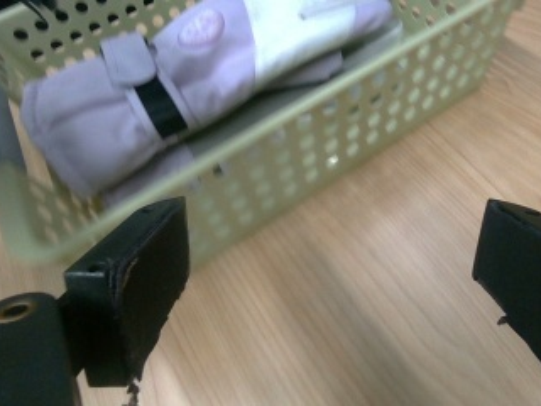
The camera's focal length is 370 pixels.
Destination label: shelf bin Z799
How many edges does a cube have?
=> 12 edges
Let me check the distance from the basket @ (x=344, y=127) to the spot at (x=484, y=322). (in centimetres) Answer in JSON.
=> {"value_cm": 12.1}
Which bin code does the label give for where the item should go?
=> Z799
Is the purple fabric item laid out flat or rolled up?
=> It is rolled up.
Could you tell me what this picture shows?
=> A pale green plastic basket holding a rolled-up lavender fabric item sits on a light wood-grain surface, with black gripper fingers at the edges of the view.
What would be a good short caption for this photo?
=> Gripper beside a basket on wood
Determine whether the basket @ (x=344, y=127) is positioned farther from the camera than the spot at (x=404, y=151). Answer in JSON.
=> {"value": false}
